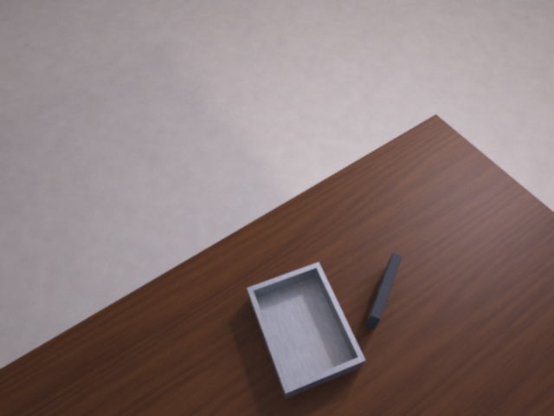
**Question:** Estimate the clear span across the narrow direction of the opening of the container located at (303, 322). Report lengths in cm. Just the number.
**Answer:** 8.4

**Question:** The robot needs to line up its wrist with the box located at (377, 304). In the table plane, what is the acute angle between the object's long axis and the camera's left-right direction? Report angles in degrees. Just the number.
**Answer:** 65

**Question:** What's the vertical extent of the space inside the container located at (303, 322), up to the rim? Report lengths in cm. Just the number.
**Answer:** 2.7

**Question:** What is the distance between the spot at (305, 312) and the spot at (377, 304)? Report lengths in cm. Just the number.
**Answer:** 9.1

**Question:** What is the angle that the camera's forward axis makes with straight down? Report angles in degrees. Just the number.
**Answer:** 32

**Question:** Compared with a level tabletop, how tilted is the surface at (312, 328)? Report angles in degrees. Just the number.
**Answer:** 0

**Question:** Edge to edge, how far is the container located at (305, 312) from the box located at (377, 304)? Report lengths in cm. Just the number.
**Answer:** 2.6

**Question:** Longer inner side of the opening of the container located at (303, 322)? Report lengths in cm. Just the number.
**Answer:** 11.8

